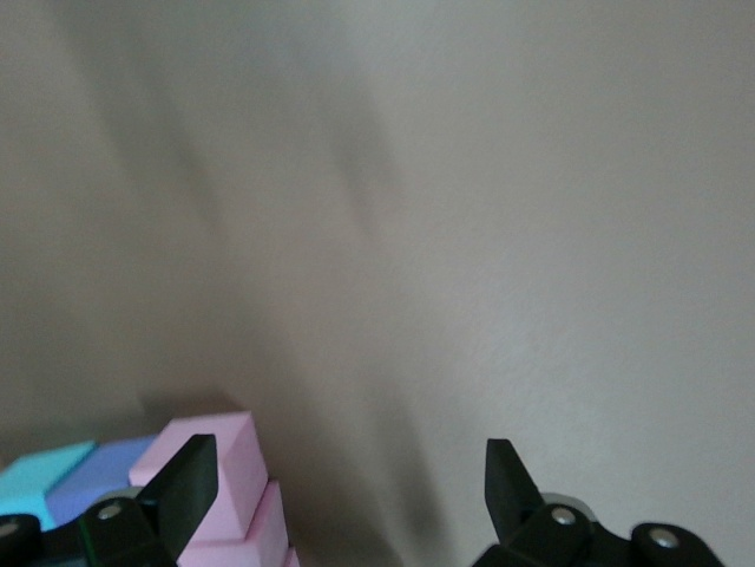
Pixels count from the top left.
In terms of the image's left and right, which way does the pink block at pixel (242, 471) go to reach the purple block at pixel (100, 473)?
left
To withdraw sideways from the light blue block at pixel (32, 475), should the gripper move to the left or to the right?
right
